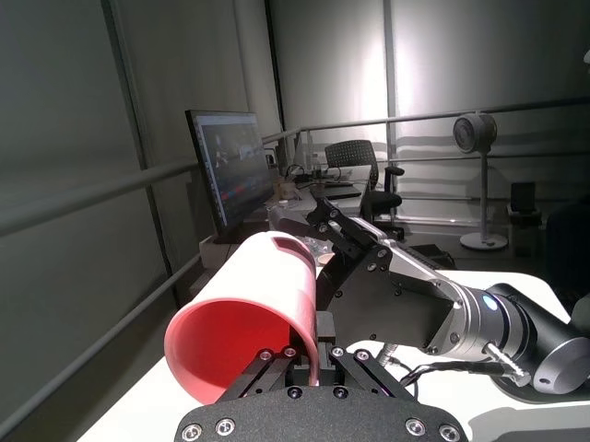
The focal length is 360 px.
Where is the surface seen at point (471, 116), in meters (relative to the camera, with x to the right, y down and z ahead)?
(1.235, -0.715, 2.465)

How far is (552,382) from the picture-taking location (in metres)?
0.285

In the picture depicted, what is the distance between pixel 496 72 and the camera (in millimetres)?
2708

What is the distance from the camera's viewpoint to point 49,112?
38.78 inches

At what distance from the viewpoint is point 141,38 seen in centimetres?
140.6

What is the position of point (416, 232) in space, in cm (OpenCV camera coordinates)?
(113.5, 11.0, 329.1)

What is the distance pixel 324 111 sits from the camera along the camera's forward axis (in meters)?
3.222

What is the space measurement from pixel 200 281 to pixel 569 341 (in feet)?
3.741

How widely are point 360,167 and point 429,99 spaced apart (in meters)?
0.826

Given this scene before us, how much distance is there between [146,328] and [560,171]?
10.219ft

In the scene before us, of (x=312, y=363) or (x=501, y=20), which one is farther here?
(x=501, y=20)

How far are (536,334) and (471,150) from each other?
8.280 ft

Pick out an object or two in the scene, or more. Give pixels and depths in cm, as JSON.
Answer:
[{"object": "cup", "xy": [244, 322], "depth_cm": 21.4}]

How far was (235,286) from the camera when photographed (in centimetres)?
15.4

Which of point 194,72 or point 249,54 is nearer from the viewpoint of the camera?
point 194,72

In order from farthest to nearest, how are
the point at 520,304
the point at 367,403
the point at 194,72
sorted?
the point at 194,72 > the point at 520,304 > the point at 367,403

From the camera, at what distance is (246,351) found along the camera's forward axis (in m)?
0.205

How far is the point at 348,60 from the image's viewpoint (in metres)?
3.009
